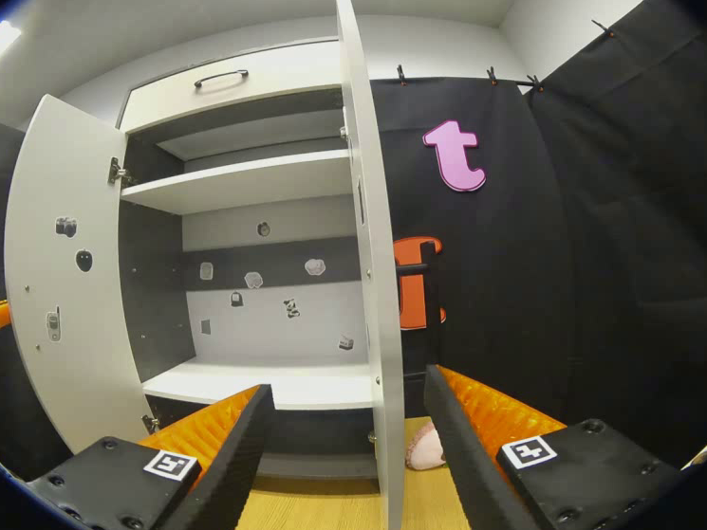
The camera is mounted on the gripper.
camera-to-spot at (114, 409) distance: 32.8 cm
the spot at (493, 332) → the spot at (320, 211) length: 65.4 cm
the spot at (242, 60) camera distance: 42.2 cm
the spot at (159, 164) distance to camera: 56.6 cm
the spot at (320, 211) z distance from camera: 73.0 cm
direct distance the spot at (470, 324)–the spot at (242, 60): 96.0 cm
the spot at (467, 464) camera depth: 7.4 cm
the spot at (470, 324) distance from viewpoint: 85.8 cm
